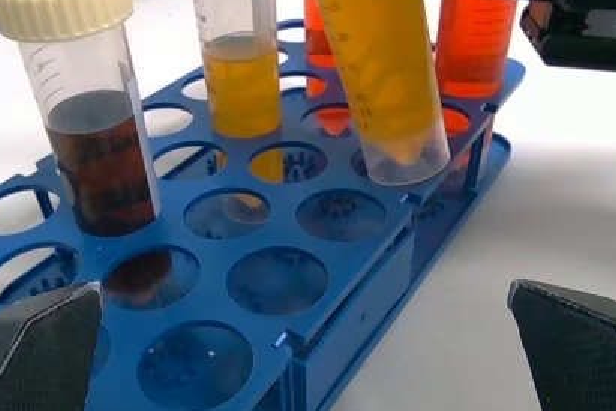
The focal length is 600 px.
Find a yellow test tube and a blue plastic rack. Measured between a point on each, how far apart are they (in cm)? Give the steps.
Yellow test tube: pixel (376, 29), depth ~ 16.7 cm
Blue plastic rack: pixel (270, 261), depth ~ 17.4 cm
Gap across the image ~ 7.2 cm
Depth gap = 17.4 - 16.7 = 0.7 cm
Distance = sqrt(gap across the image**2 + depth gap**2) = sqrt(7.2**2 + 0.7**2) = 7.2 cm
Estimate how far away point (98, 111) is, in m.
0.159
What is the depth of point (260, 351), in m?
0.142
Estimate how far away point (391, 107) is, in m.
0.183
